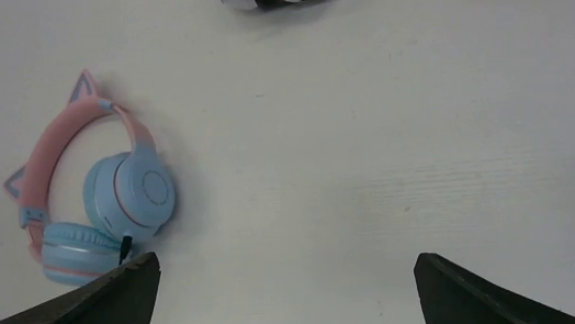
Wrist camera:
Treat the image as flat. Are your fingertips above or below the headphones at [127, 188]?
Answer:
below
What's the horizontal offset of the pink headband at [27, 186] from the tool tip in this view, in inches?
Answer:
left 11.4in
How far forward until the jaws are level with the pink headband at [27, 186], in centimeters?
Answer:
24.6cm
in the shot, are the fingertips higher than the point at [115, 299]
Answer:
yes
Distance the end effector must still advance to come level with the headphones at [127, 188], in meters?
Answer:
0.173m
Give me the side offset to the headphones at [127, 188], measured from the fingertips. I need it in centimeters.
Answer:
left 13.9cm
